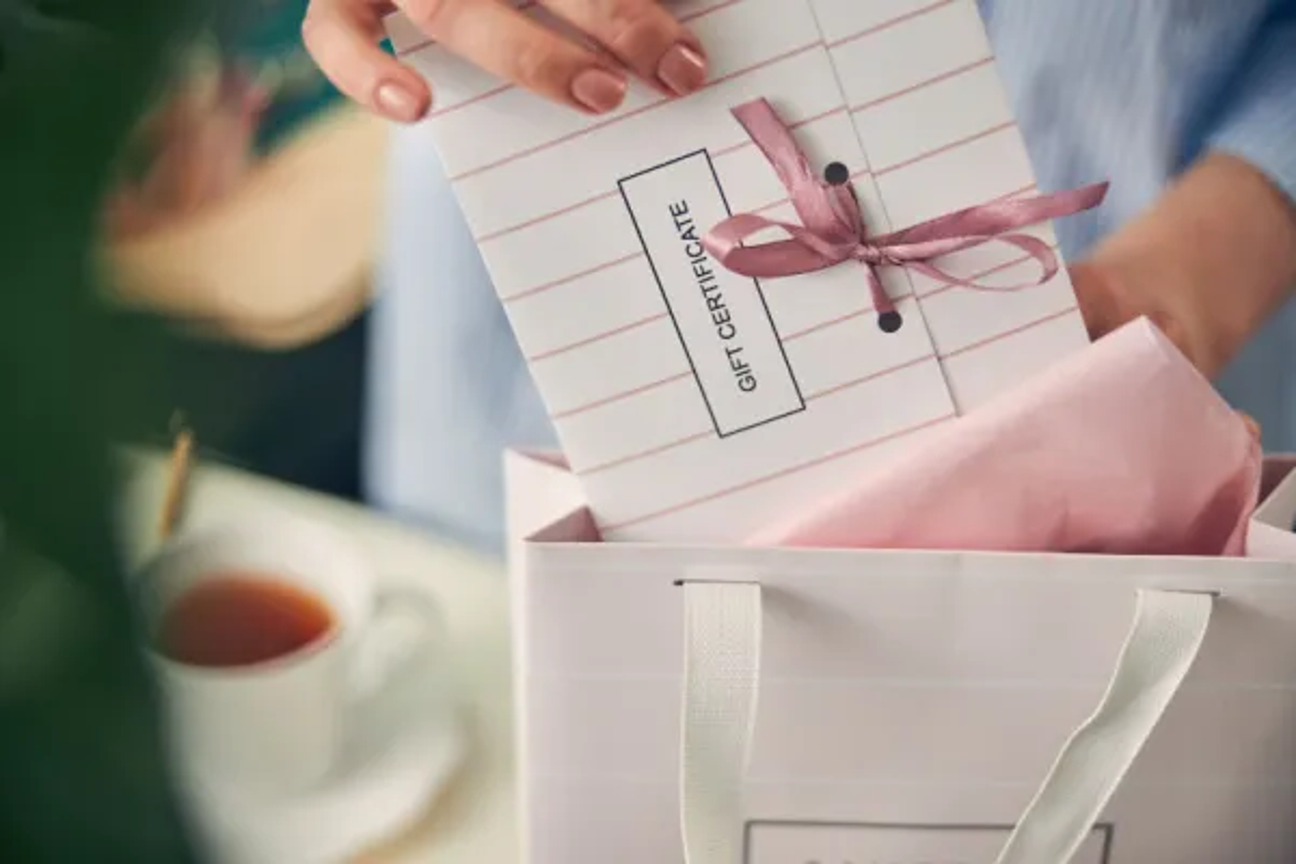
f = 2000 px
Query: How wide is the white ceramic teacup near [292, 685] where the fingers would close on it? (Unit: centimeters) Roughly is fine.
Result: 8
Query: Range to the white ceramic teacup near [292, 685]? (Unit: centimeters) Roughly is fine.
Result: 60
